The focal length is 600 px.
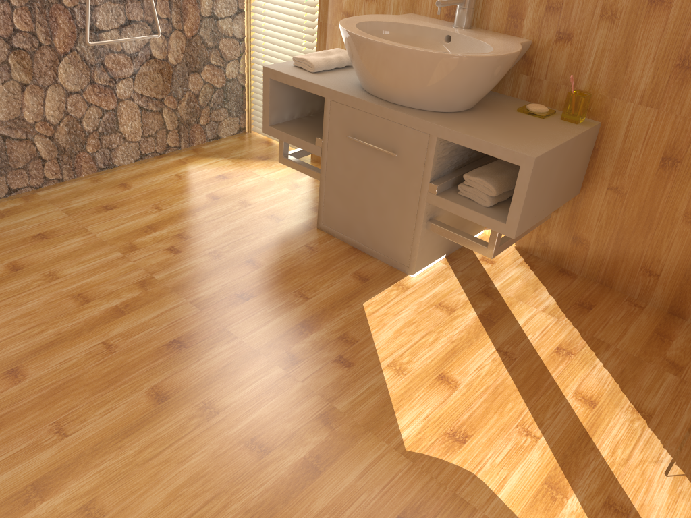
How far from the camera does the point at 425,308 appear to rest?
200 centimetres

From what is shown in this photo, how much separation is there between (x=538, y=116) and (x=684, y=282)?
2.46 ft

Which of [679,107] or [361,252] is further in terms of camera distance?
[361,252]

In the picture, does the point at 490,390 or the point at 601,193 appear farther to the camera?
the point at 601,193

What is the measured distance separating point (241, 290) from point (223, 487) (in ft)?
2.54

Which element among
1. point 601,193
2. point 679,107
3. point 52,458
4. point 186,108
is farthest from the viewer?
point 186,108

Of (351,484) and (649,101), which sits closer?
(351,484)

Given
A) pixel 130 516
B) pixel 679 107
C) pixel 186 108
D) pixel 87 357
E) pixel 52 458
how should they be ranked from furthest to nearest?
pixel 186 108 → pixel 679 107 → pixel 87 357 → pixel 52 458 → pixel 130 516

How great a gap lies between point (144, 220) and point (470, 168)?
1.27m

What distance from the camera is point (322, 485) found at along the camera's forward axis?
138 cm

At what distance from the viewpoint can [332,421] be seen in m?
1.55

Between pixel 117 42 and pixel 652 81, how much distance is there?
203 centimetres

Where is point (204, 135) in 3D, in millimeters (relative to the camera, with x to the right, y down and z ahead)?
(-713, -624, 3017)

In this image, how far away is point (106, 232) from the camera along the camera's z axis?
2257 mm

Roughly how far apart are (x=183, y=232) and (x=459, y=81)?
116cm

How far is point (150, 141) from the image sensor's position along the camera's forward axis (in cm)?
279

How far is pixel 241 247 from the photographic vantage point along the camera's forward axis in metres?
2.24

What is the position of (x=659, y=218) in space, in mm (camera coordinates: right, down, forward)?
(1049, -136, 1999)

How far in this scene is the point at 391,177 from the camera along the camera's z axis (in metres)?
2.05

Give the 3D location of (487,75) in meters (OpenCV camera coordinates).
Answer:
(0.44, -0.57, 1.87)

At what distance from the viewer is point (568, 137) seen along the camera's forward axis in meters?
1.86

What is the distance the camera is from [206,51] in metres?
2.83

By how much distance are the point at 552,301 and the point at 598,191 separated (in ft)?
1.38
